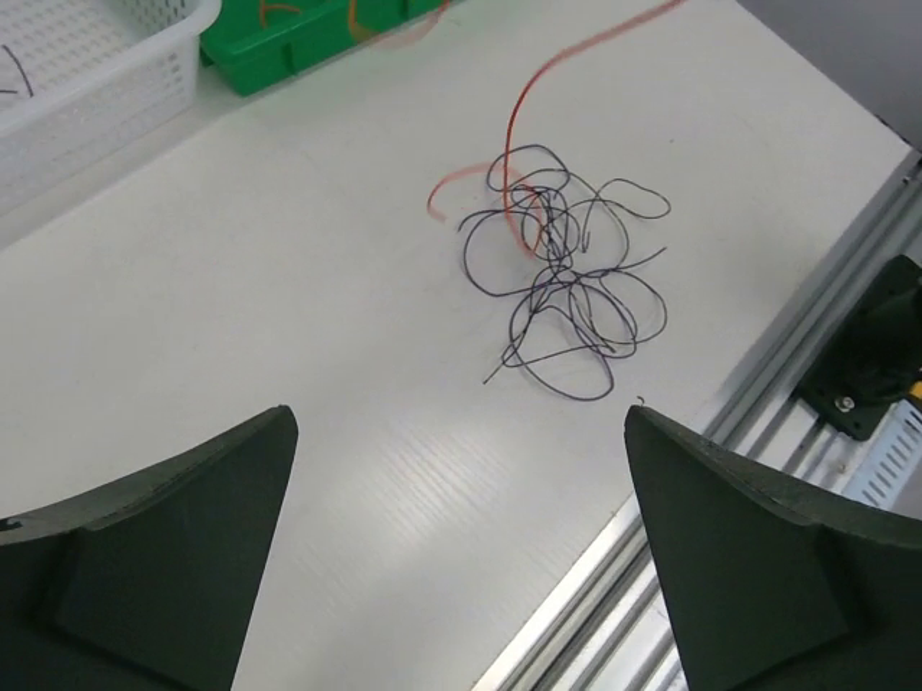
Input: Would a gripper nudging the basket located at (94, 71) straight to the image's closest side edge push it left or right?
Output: left
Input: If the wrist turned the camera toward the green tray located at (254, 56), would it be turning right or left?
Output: left
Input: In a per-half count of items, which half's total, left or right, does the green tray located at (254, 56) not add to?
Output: right
